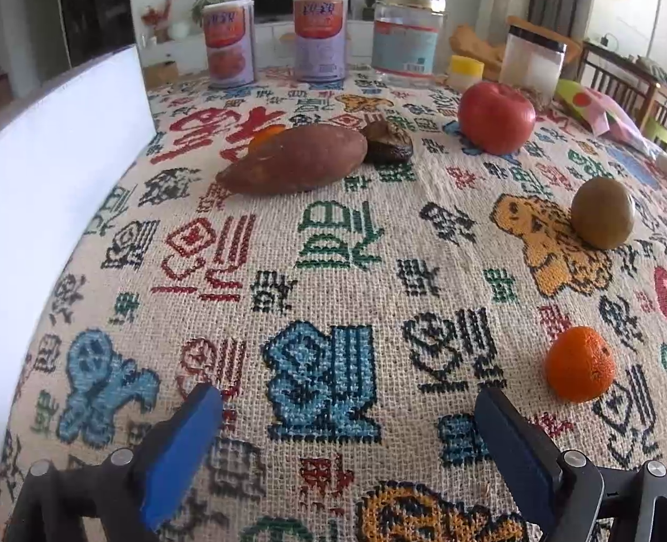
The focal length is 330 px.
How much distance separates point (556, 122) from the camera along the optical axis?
13.34 inches

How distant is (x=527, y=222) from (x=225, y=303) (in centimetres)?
18.2

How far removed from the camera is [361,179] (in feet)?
0.68

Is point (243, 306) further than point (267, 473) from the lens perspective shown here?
Yes

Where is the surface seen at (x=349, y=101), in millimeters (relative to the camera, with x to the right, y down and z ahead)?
(15, -176, 311)

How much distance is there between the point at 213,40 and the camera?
31.1cm

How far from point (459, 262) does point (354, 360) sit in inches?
2.94

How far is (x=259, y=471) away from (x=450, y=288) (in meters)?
0.11

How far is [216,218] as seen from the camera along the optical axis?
183 mm

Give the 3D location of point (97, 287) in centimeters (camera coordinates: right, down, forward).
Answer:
(-13.1, 0.6, 14.8)

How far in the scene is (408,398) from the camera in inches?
4.45

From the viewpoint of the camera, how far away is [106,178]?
201 millimetres

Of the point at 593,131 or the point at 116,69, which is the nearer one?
the point at 116,69

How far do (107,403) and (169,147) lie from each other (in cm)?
22.3

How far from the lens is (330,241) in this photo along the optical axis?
169 millimetres

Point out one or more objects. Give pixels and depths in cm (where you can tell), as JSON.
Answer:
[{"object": "yellow lid", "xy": [468, 69], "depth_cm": 34.6}, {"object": "red apple", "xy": [496, 116], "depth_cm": 21.5}, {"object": "mandarin", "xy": [579, 364], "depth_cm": 9.7}, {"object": "sweet potato", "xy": [292, 159], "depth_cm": 17.6}, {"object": "white board", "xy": [30, 221]}, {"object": "dark mushroom", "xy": [386, 142], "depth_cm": 20.4}]

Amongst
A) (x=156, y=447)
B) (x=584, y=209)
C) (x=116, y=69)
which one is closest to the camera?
(x=156, y=447)

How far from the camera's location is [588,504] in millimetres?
43
